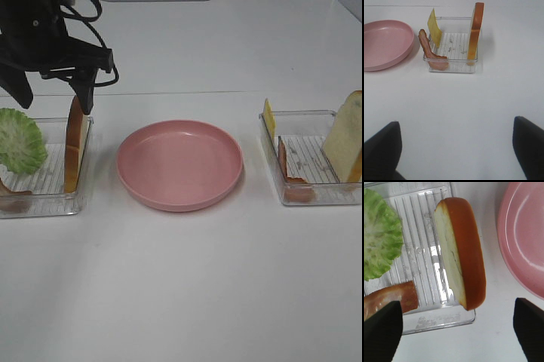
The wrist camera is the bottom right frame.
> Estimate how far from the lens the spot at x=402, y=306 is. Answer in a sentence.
The spot at x=402, y=306 lies at roughly 28.0 centimeters from the camera.
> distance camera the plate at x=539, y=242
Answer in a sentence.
In camera coordinates, the plate at x=539, y=242 has a depth of 26.6 centimeters.
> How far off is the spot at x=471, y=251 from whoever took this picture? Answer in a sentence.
The z-distance from the camera to the spot at x=471, y=251 is 15.4 centimeters.
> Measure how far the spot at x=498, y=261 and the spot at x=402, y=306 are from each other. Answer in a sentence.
The direct distance between the spot at x=498, y=261 and the spot at x=402, y=306 works out to 13.0 centimeters.
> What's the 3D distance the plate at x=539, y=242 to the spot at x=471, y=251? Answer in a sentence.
A straight line from the plate at x=539, y=242 to the spot at x=471, y=251 would be 14.5 centimeters long.
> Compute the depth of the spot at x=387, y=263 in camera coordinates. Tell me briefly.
The spot at x=387, y=263 is at a depth of 27.8 centimeters.
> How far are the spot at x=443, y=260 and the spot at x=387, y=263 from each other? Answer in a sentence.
In the real scene, the spot at x=443, y=260 and the spot at x=387, y=263 are separated by 6.9 centimeters, point to point.
